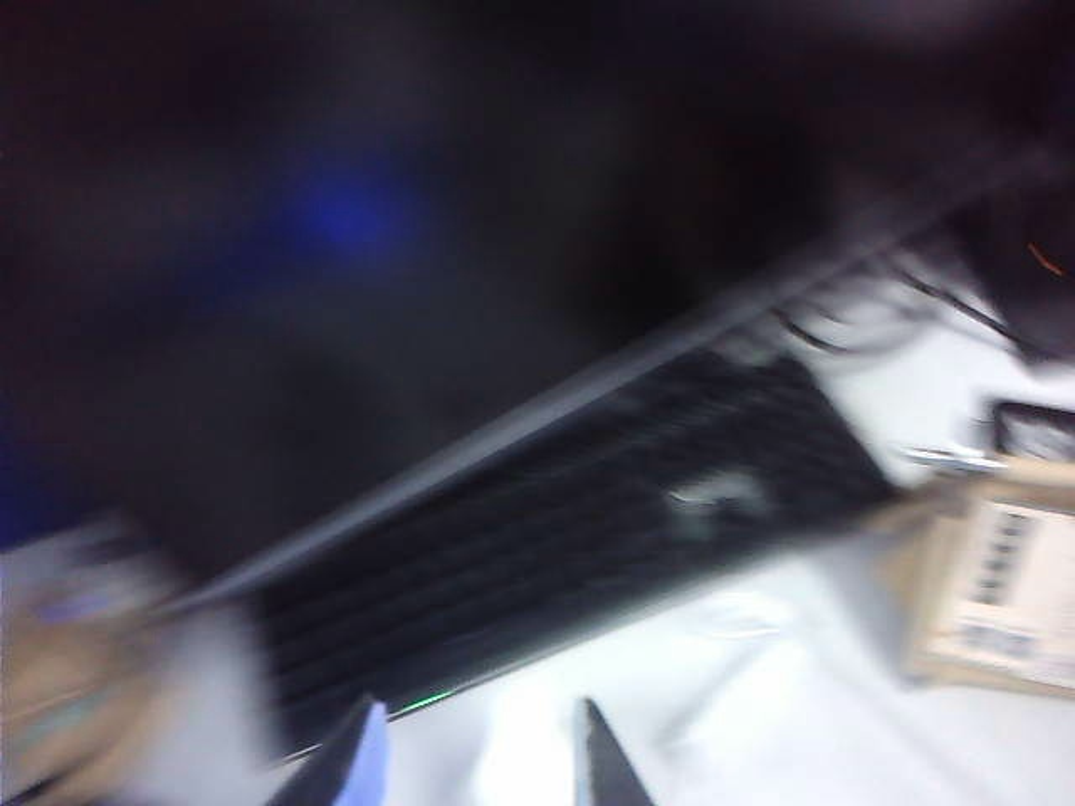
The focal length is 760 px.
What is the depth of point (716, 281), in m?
0.444
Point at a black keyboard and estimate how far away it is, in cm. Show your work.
Pixel: (711, 460)
Edge pixels: (270, 662), (829, 406)
Size in pixels = √((829 − 270)² + (662 − 406)²) = 615 px
Physical size ≈ 40.9 cm
Depth = focal length × physical size ÷ size in pixels = 760 × 40.9 ÷ 615 = 50.5 cm
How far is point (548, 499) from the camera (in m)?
0.520
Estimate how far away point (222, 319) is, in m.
0.293
